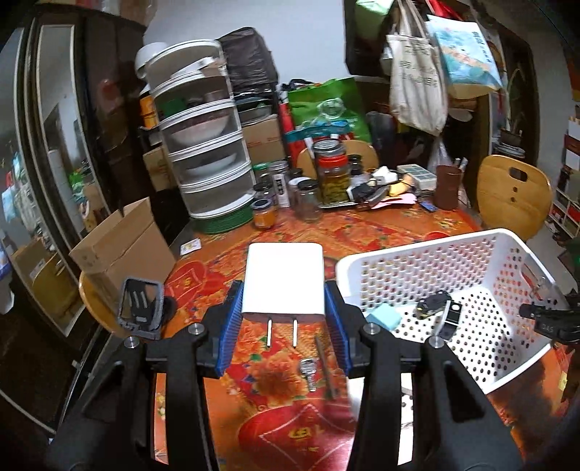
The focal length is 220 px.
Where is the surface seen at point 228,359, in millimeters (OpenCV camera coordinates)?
(-21, 50, 72)

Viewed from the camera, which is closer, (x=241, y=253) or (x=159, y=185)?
(x=241, y=253)

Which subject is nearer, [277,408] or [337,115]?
[277,408]

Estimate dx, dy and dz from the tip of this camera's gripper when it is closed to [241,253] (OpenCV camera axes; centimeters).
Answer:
(-10.8, 3.0, 43.6)

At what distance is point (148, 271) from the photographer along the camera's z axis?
45.1 cm

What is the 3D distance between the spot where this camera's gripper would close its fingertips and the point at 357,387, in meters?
0.111

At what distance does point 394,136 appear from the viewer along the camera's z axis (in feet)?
3.455

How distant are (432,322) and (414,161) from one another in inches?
34.91

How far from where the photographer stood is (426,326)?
0.263 m

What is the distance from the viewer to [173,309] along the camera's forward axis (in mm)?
417

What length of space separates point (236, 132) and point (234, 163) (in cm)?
9.5

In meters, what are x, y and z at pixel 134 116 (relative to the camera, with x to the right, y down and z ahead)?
(-0.848, -0.631, 0.935)

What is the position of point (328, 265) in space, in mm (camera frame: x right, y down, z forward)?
(96, 79, 461)

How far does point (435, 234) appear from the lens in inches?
17.90

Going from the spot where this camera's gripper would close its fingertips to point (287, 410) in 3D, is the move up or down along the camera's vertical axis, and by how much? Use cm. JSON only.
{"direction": "down", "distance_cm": 20.9}

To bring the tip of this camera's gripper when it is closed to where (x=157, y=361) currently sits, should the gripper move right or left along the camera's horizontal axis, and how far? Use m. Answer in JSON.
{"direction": "left", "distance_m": 0.044}

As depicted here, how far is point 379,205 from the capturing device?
0.591 m

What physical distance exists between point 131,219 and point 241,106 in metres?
0.737

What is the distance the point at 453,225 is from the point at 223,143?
672 mm

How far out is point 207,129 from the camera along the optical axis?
550mm

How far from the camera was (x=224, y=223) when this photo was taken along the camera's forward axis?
2.199 ft

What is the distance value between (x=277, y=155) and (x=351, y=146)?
0.374 metres

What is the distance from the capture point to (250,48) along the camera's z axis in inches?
31.56

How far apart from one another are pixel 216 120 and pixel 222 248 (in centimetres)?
36.2

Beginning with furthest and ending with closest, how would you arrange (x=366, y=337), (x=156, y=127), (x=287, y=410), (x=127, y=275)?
(x=156, y=127) → (x=127, y=275) → (x=287, y=410) → (x=366, y=337)

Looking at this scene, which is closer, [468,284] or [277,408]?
[277,408]

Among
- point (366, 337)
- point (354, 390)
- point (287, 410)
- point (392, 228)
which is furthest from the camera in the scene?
point (392, 228)
